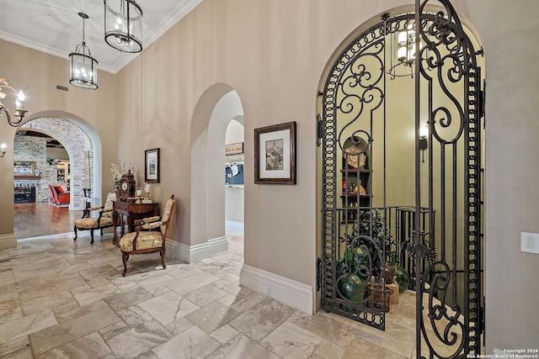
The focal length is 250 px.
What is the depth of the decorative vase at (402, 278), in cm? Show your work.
Edge pixels: (400, 266), (400, 292)
Real size ≈ 31.0 cm
Apparent size = 292 - 266 = 26 px
Depth = focal length × real size / apparent size = 250 × 31.0 / 26 = 298.1 cm
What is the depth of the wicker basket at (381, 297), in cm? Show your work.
Edge pixels: (384, 284), (384, 312)
Real size ≈ 26.7 cm
Apparent size = 312 - 284 = 28 px
Depth = focal length × real size / apparent size = 250 × 26.7 / 28 = 238.4 cm
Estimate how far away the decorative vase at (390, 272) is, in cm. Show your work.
Edge pixels: (391, 261), (388, 284)
Real size ≈ 24.2 cm
Apparent size = √((391 - 388)² + (284 - 261)²) = 23 px
Depth = focal length × real size / apparent size = 250 × 24.2 / 23 = 263.0 cm
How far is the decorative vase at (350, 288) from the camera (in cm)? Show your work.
Edge pixels: (338, 288), (365, 288)
Real size ≈ 26.8 cm
Apparent size = 365 - 338 = 27 px
Depth = focal length × real size / apparent size = 250 × 26.8 / 27 = 248.1 cm
